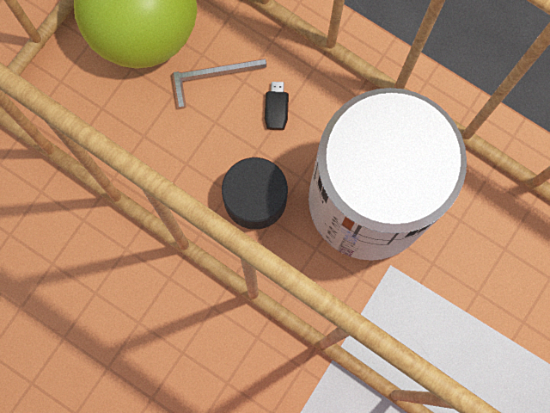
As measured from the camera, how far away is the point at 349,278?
1.779 feet

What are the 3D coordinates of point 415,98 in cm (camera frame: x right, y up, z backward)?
(7.0, 5.4, -44.8)

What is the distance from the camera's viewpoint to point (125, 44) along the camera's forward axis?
0.514m

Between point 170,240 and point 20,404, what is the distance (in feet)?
0.426

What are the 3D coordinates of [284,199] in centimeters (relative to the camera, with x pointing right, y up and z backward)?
(0.5, 0.4, -52.2)

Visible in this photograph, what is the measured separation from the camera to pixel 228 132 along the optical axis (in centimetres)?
55.9

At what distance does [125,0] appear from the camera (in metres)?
0.504

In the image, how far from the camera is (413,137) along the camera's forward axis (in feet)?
1.459

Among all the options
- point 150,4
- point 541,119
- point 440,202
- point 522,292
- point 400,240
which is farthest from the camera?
point 541,119

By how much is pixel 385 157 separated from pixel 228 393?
0.179 meters

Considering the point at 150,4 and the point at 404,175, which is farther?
the point at 150,4

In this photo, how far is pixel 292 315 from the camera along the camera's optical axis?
52.8 centimetres

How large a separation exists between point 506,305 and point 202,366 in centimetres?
18.5

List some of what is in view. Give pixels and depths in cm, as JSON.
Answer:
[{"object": "hex key", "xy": [210, 72], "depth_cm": 56.0}, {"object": "plug", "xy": [276, 107], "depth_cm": 55.4}]

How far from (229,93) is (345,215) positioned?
156 millimetres

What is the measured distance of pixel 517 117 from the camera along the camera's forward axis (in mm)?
562

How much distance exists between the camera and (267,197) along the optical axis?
0.522m

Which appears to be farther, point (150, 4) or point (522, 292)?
point (522, 292)
